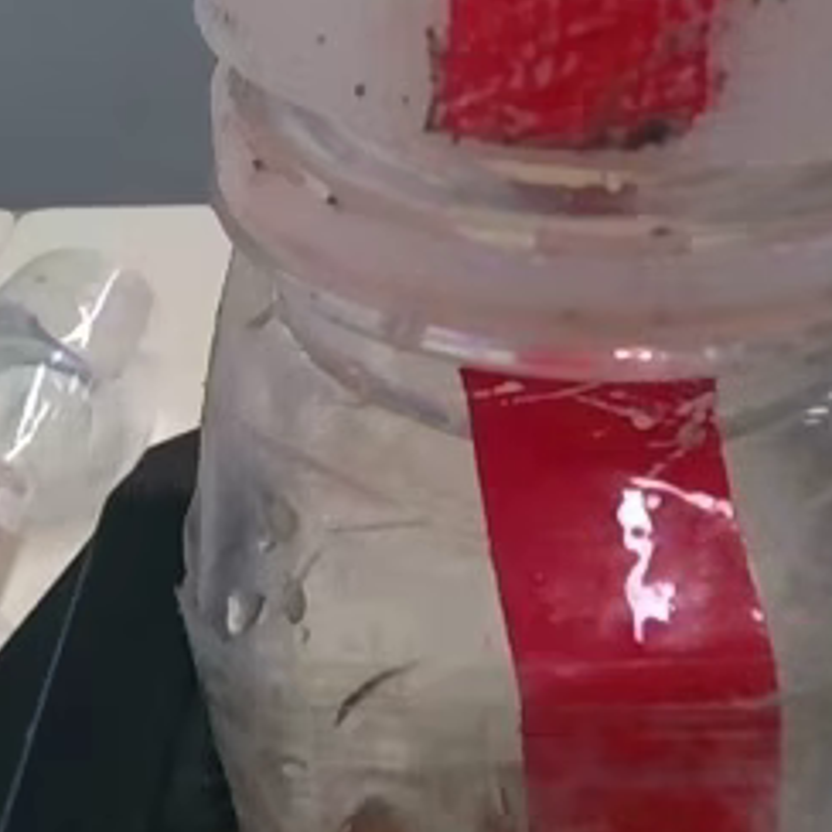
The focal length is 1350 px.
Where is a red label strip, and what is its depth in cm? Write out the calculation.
Position in the image: (642, 656)
Opposite edges: (527, 763), (781, 735)
Size in pixels = sqrt((781 - 527)**2 + (763 - 735)**2) = 256 px
Actual size ~ 1.1 cm
Distance = focal length * actual size / size in pixels = 1350 * 1.1 / 256 = 5.8 cm
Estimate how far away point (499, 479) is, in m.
0.06
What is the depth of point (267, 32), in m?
0.06
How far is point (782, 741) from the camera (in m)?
0.06
